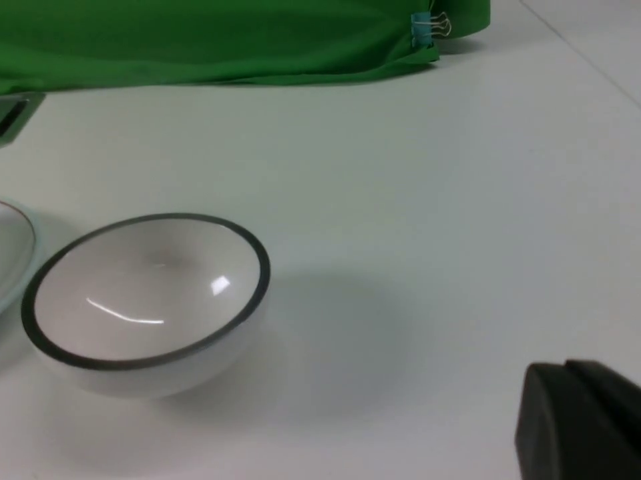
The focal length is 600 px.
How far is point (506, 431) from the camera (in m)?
0.281
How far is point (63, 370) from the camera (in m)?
0.252
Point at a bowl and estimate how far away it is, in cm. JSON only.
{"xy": [145, 297], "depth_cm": 32.4}
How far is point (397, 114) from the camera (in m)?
0.559
